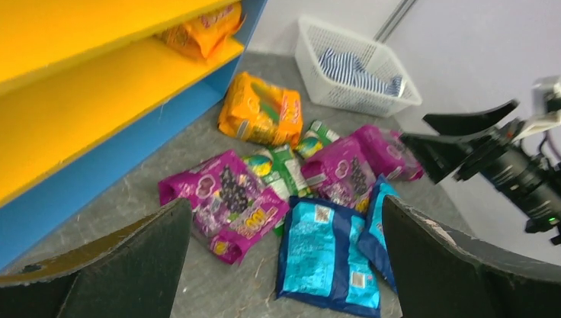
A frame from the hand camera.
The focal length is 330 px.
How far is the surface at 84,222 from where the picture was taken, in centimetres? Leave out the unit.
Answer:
45.2
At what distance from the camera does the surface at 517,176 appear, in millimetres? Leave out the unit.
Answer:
385
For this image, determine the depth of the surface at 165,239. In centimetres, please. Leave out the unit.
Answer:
11.7
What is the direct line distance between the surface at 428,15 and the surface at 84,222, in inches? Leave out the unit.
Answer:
38.2
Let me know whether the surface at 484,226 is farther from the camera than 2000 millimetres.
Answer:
No.
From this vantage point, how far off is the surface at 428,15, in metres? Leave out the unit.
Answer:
0.925
